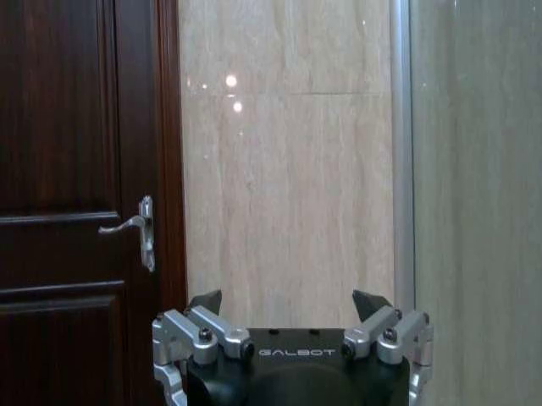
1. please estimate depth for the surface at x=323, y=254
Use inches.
26.9
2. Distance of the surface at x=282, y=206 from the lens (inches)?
26.3
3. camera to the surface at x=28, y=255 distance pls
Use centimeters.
70.6
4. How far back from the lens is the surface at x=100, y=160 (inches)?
28.2
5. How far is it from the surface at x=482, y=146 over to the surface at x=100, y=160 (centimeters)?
98.7
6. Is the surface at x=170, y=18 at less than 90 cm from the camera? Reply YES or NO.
YES
